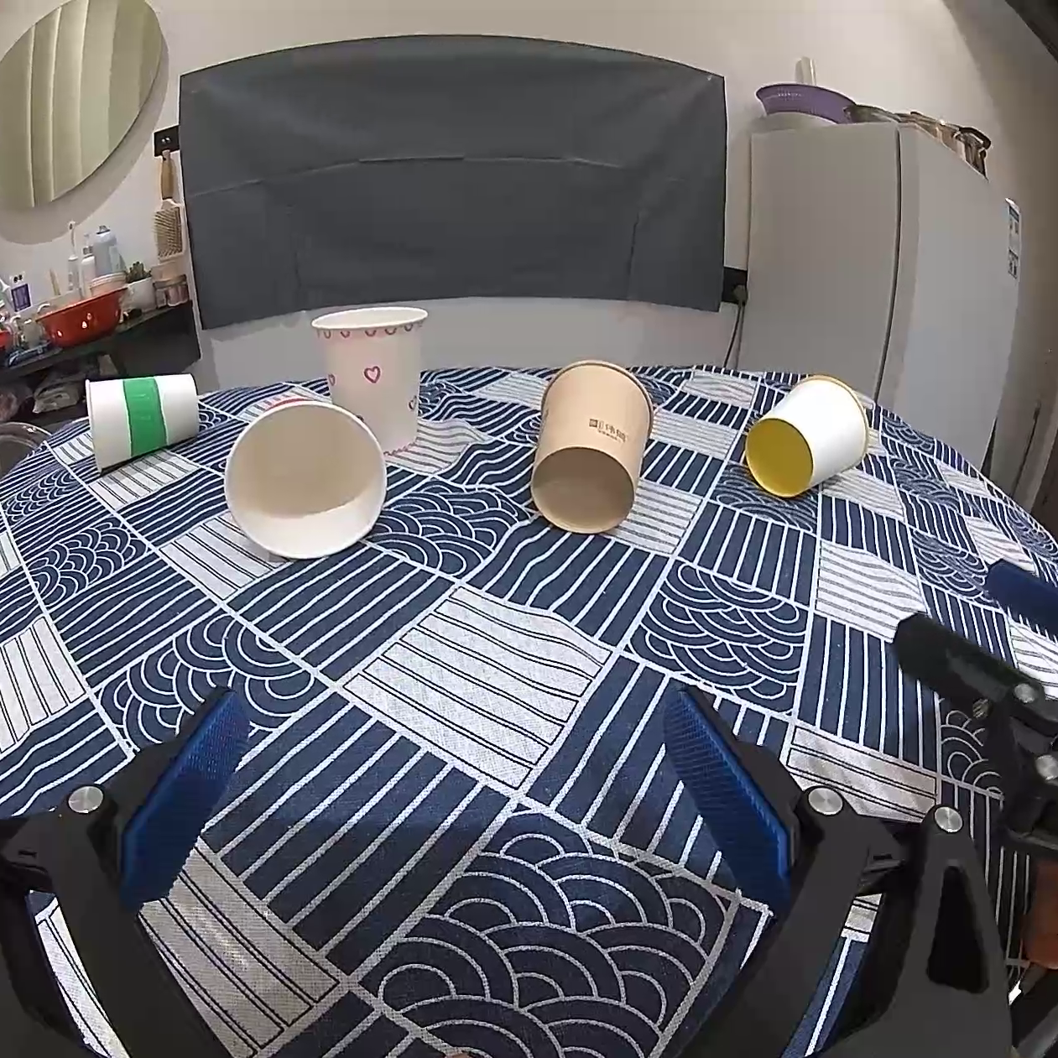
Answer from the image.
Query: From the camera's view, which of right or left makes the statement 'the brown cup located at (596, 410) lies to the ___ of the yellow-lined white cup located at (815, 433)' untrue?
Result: right
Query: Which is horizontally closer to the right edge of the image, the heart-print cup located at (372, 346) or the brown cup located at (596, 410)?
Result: the brown cup
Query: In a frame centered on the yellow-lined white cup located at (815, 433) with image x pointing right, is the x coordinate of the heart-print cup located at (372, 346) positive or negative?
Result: negative
